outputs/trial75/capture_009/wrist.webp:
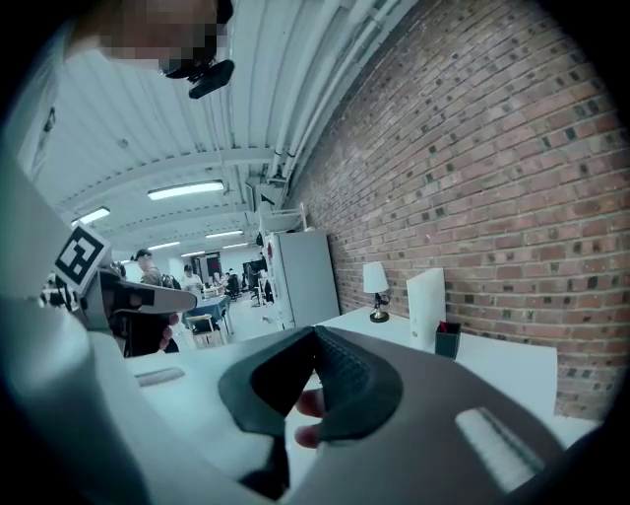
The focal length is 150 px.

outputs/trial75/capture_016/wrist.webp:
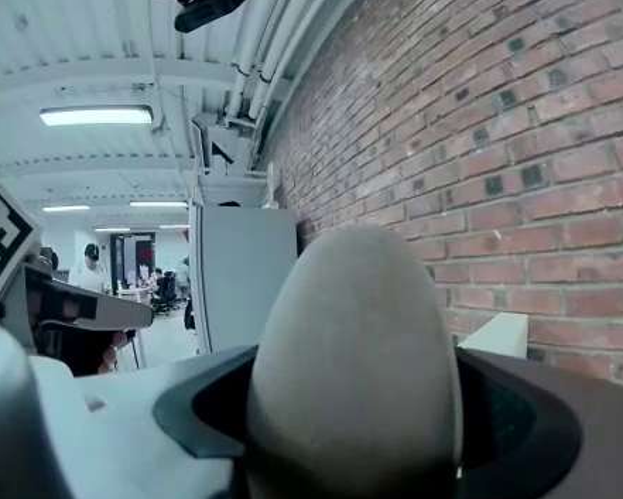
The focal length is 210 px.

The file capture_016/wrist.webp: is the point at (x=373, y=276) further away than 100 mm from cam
Nope
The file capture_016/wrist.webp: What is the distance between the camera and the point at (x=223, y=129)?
Around 2054 mm
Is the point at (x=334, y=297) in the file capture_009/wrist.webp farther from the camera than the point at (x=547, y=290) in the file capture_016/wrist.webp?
Yep
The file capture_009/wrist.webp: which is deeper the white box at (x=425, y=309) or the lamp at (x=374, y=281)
The lamp
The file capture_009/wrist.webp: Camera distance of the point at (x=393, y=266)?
Around 888 mm
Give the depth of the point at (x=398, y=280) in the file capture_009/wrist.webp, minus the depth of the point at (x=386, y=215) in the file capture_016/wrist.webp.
231 mm
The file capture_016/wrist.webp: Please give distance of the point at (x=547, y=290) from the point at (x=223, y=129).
Around 2631 mm
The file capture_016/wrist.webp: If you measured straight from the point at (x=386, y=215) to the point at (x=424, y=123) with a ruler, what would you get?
Around 299 mm
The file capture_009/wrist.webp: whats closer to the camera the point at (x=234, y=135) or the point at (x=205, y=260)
The point at (x=234, y=135)
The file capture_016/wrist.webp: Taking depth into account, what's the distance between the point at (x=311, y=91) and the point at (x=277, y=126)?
Around 845 mm
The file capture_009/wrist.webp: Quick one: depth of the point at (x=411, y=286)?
Around 533 mm
